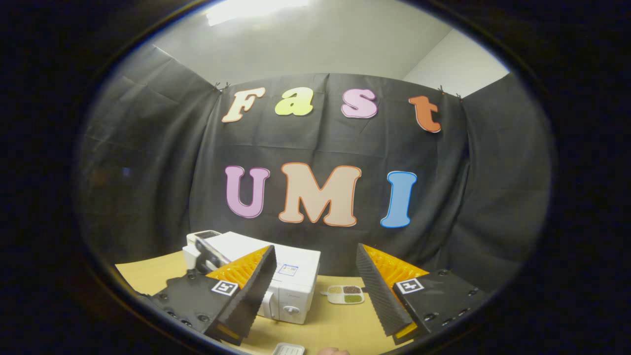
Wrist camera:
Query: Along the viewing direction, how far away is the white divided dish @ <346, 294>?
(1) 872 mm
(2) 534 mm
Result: 2
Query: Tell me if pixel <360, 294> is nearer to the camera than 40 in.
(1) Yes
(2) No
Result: 1
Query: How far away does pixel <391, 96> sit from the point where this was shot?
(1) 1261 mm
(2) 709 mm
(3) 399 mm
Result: 2
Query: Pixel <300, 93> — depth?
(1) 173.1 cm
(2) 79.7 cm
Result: 2
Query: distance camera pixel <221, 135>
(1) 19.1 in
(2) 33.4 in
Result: 2
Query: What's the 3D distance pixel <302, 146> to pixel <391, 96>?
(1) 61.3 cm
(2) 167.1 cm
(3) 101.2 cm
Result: 1
